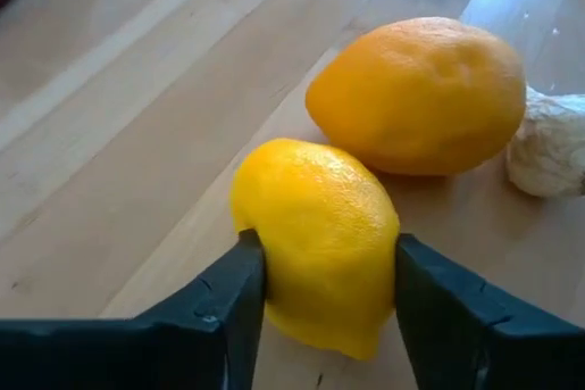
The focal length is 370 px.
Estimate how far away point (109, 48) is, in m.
0.176
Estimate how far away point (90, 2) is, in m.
0.190
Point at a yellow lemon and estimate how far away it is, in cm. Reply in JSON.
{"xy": [320, 242], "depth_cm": 9.4}
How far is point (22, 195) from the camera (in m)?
0.140
